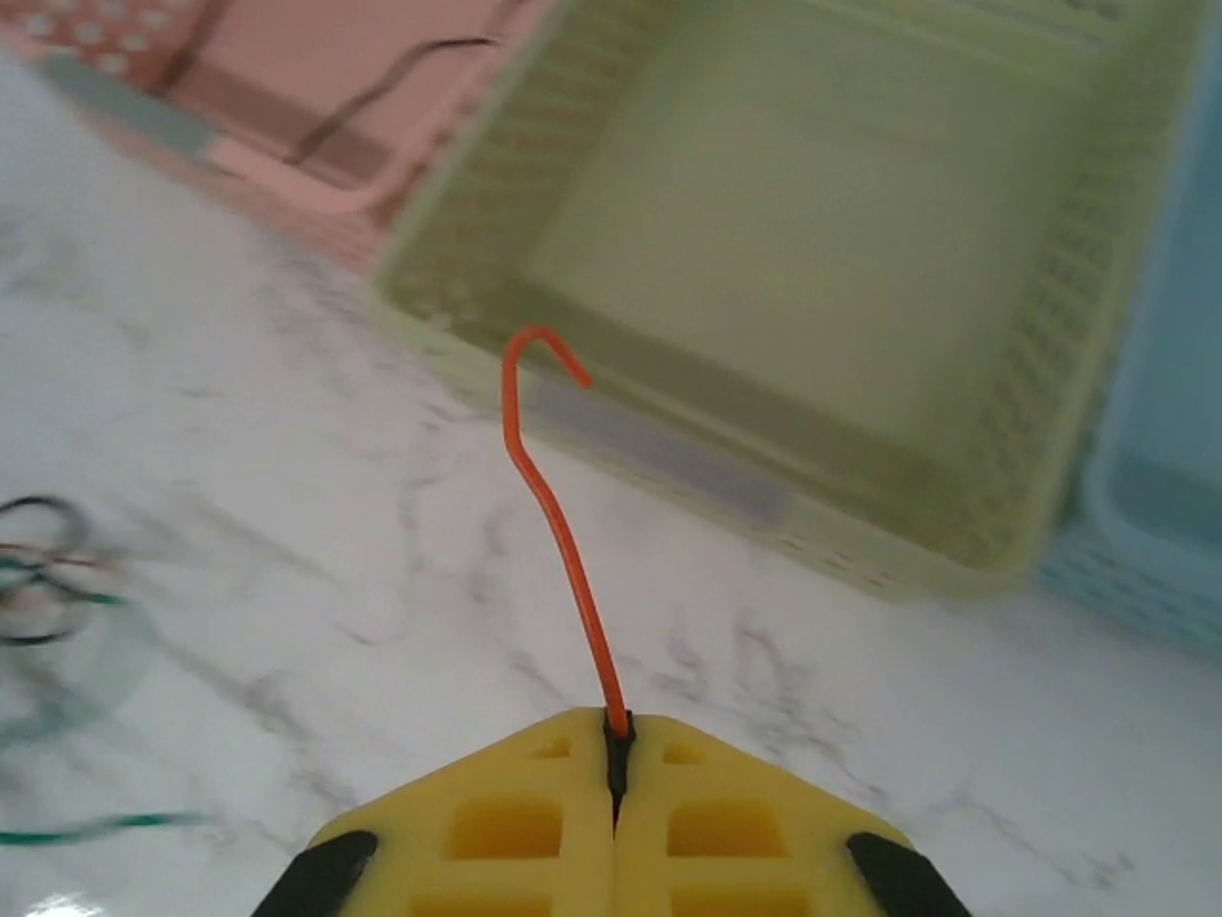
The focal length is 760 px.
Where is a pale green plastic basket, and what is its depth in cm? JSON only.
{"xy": [829, 237], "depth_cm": 32.3}
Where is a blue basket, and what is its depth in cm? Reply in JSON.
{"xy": [1135, 554], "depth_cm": 19.4}
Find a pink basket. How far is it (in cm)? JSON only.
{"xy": [302, 109], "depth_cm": 35.6}
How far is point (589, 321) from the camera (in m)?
0.31
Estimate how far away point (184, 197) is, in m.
0.35
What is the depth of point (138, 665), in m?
0.28
